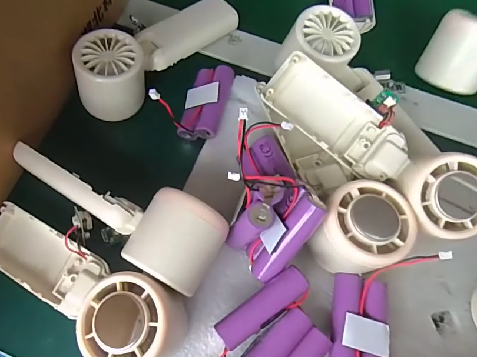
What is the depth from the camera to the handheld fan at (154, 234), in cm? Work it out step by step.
Opposite edges: (15, 145), (213, 261)
Actual size across the line of sight ≈ 16.1 cm
Apparent size = √((213 - 15)² + (261 - 145)²) = 229 px
Focal length ≈ 360 px
Distance = focal length · actual size / apparent size = 360 · 16.1 / 229 = 25.3 cm
